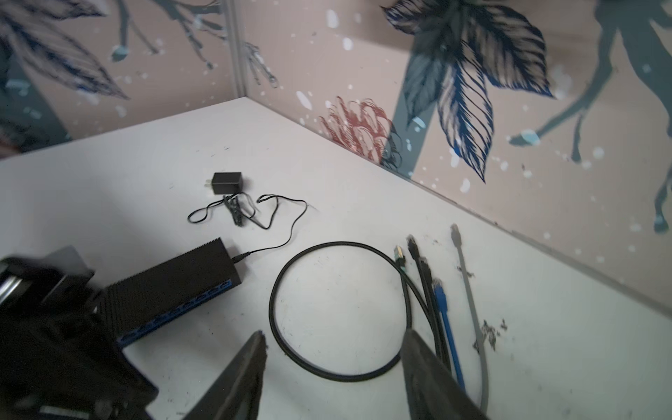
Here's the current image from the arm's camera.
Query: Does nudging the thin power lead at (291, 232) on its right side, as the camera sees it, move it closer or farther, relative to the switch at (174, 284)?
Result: closer
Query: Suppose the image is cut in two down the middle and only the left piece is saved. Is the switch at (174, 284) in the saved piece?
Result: yes
